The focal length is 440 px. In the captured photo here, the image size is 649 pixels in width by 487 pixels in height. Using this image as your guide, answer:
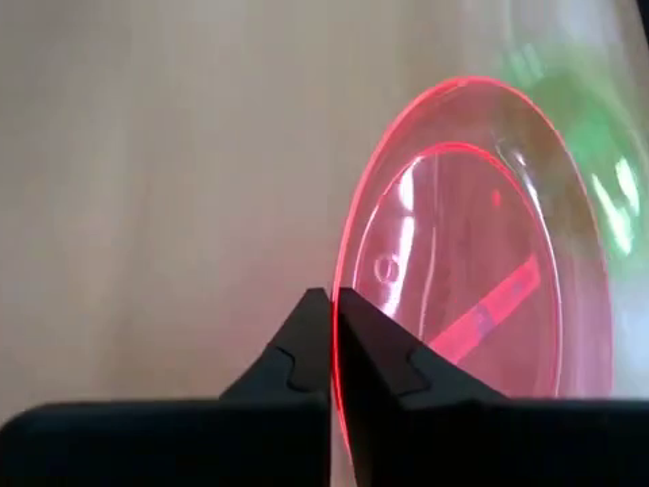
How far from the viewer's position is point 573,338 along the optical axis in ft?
0.825

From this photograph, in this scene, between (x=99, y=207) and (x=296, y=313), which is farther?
(x=99, y=207)

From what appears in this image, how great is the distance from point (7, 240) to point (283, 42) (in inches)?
6.18

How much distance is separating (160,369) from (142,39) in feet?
0.473

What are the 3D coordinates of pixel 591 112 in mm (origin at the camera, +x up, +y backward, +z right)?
(89, -317, 182)

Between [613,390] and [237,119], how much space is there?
0.818 ft

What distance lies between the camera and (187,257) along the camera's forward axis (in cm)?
17.5

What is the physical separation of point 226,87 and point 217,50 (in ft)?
0.065

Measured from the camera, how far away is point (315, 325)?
0.082 meters

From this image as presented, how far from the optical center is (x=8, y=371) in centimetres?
13.9

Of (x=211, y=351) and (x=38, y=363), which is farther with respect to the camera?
(x=211, y=351)

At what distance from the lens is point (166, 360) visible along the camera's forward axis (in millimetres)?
162

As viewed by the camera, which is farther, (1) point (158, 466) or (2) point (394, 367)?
(2) point (394, 367)

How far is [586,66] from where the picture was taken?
12.98 inches

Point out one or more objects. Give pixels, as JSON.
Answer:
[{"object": "plate", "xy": [473, 271]}]

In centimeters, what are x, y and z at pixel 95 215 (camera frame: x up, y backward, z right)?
(1.1, -16.4, -8.9)

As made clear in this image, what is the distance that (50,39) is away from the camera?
173 millimetres

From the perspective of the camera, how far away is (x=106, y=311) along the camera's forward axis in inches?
6.18
